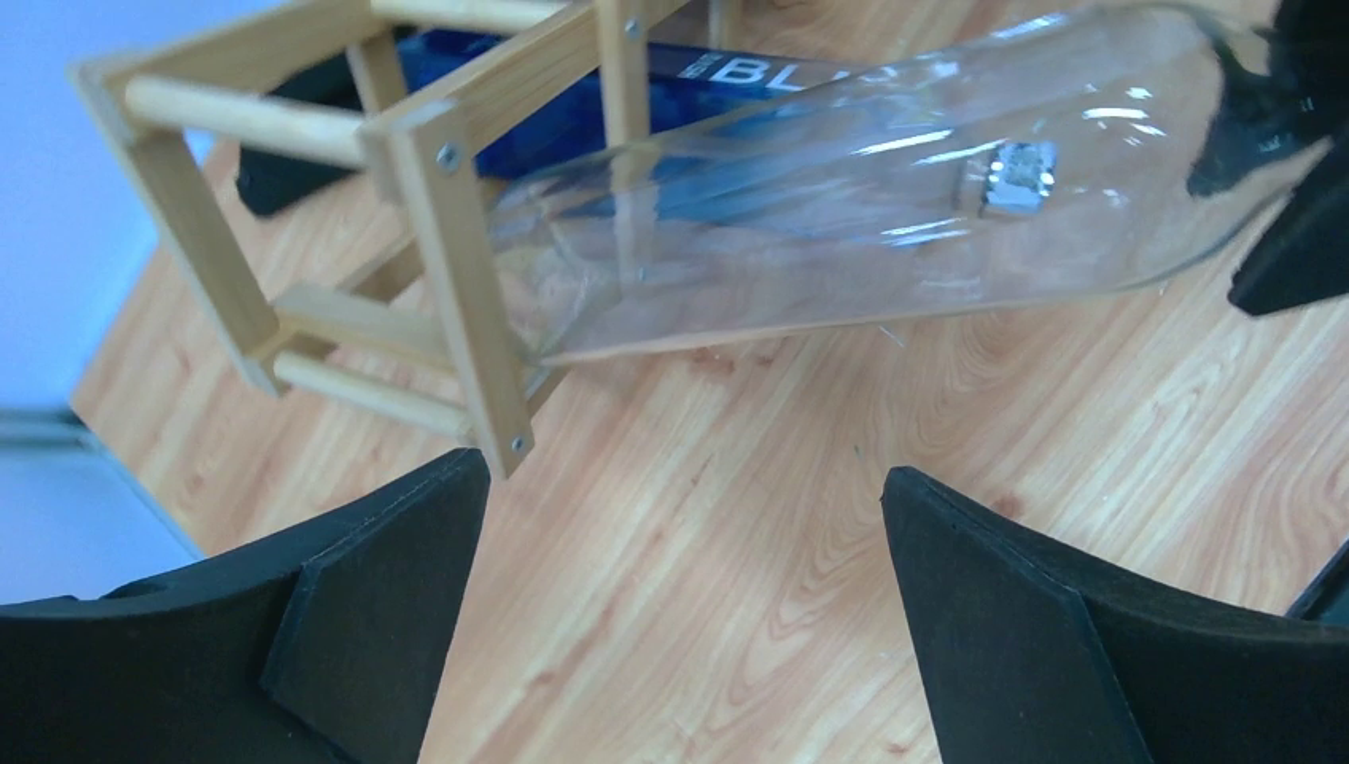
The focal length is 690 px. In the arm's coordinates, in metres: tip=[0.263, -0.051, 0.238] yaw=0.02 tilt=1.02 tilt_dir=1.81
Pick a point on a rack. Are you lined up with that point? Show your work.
Rack: at (452, 271)
Spot straight below the gripper: (834, 471)
Offset right in the picture ≈ -0.071 m
Offset up in the picture ≈ 0.053 m
Picture right, in the arm's axes = (cos(yaw), sin(yaw)) = (cos(0.02), sin(0.02)) = (1.000, 0.020)
Picture up, in the arm's axes = (-sin(yaw), cos(yaw)) = (-0.020, 1.000)
Move = offset right · picture right + offset up · picture up = -0.071 · (1.000, 0.020) + 0.053 · (-0.020, 1.000) = (-0.072, 0.052) m
Goal = tip + move = (0.263, -0.051) + (-0.072, 0.052) = (0.191, 0.001) m
Length of the move = √((-0.072)² + 0.052²) = 0.089 m
Lined up (within 0.02 m)? 0.089 ≥ 0.02, so no
